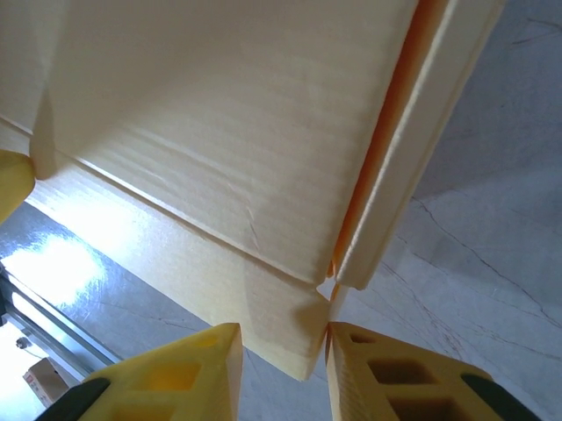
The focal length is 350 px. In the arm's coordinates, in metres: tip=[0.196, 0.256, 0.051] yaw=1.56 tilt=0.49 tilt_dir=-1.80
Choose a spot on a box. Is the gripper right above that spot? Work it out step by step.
Box: at (198, 138)
Spot straight below the gripper: (285, 337)
Error right in the image ≈ -0.021 m
Error up in the image ≈ 0.054 m
Image right, in the arm's axes = (cos(yaw), sin(yaw)) = (cos(1.56), sin(1.56)) = (0.011, 1.000)
Image up, in the arm's axes = (-sin(yaw), cos(yaw)) = (-1.000, 0.011)
Move = error right × image right + error up × image up = -0.021 × (0.011, 1.000) + 0.054 × (-1.000, 0.011) = (-0.054, -0.020) m
New position = tip + move = (0.196, 0.256) + (-0.054, -0.020) = (0.142, 0.236) m
Distance to move = √((-0.054)² + (-0.020)²) = 0.058 m
Lined up (within 0.02 m)? 0.058 ≥ 0.02, so no
